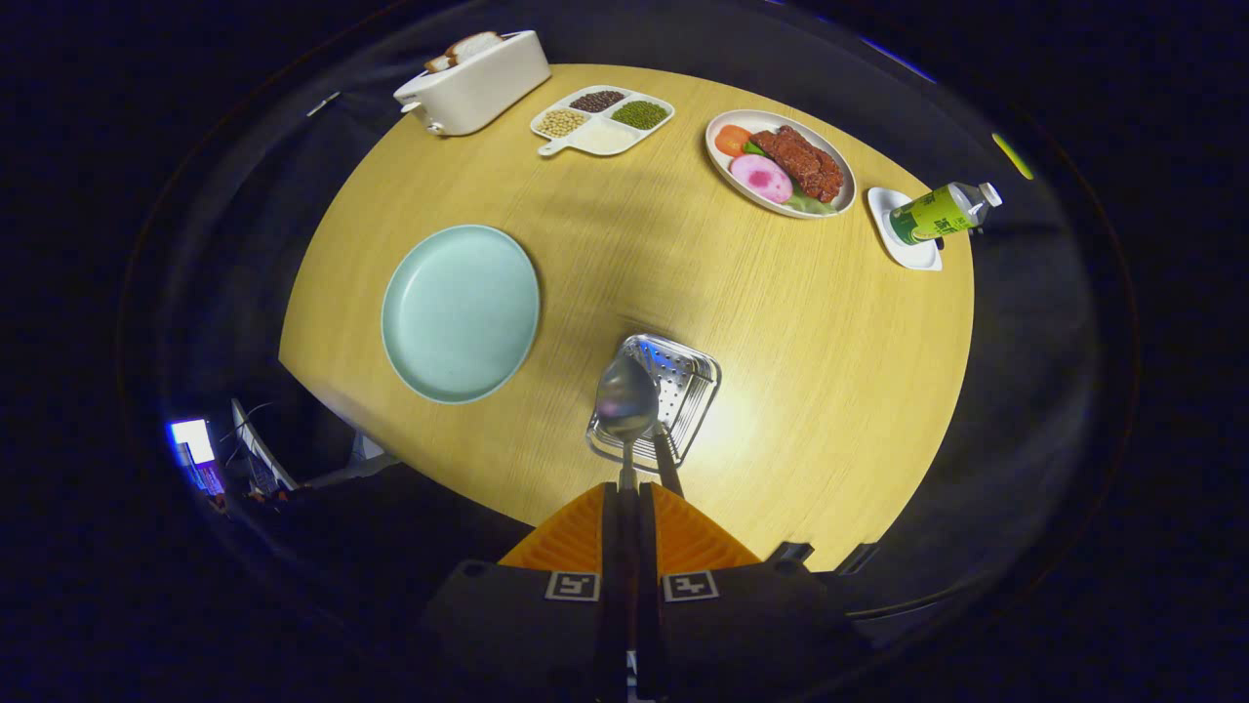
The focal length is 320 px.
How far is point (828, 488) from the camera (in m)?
0.293
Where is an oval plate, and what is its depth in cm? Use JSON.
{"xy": [462, 291], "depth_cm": 30.5}
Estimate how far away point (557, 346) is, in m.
0.309
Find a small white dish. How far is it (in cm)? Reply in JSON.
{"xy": [579, 143], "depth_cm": 29.3}
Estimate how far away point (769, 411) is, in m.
0.298
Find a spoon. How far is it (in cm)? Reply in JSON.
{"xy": [626, 401], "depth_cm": 16.7}
